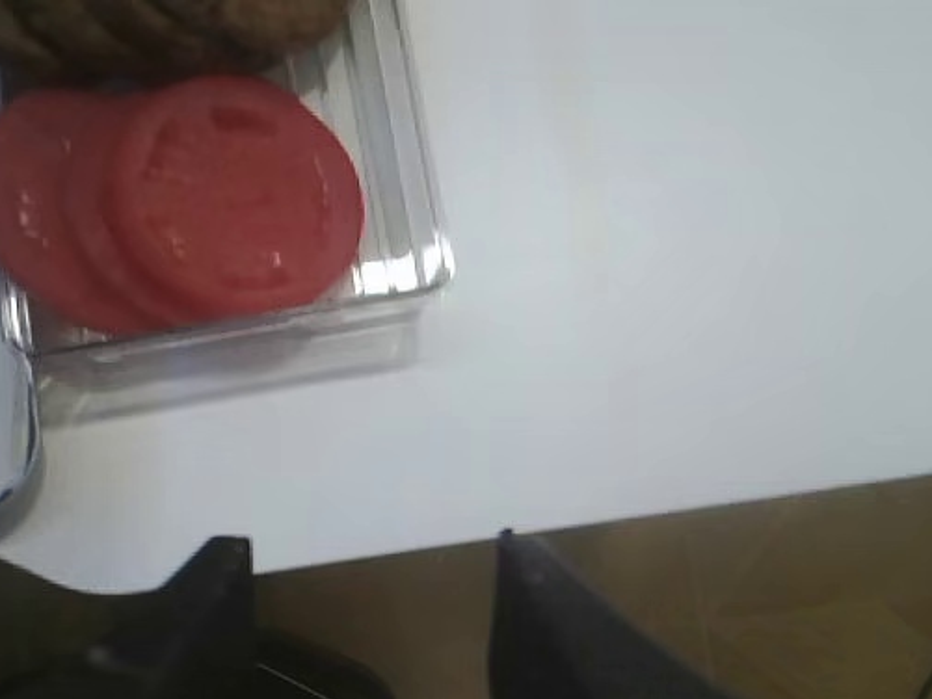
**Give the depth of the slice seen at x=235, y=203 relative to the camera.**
0.283 m.

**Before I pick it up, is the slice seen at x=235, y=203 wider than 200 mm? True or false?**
False.

